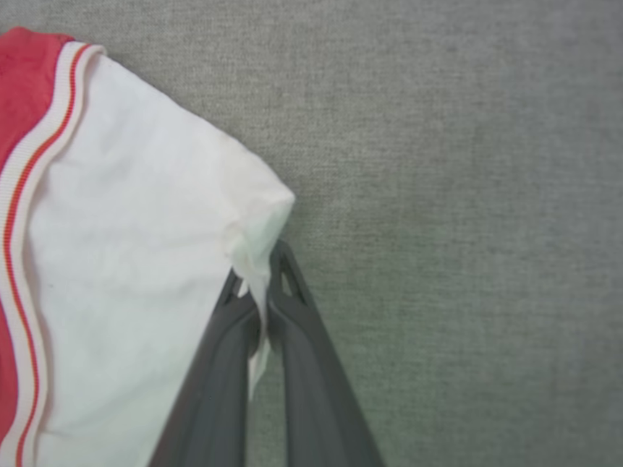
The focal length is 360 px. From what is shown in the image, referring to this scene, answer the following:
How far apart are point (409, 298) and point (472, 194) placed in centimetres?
4.1

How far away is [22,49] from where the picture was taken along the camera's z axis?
0.390 ft

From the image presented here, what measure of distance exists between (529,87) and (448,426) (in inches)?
4.65

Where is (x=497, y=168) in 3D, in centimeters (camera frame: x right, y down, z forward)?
(6.1, -2.2, 12.6)

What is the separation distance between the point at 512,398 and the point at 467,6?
136 mm

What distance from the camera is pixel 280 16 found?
0.128 metres

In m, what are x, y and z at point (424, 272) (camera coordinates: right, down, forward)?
(0.037, 0.013, 0.124)

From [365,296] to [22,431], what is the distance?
131mm

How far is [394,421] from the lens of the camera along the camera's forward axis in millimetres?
124

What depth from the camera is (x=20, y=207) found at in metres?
0.110

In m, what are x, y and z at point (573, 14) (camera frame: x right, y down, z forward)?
(0.092, -0.077, 0.131)

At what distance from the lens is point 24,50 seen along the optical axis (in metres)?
0.119

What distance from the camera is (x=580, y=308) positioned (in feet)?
0.411

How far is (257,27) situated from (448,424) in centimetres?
15.5

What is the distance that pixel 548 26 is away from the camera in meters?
0.130

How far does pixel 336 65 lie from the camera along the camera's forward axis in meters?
0.126

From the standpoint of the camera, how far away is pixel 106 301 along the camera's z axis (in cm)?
11.3

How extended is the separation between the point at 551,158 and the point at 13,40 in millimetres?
203
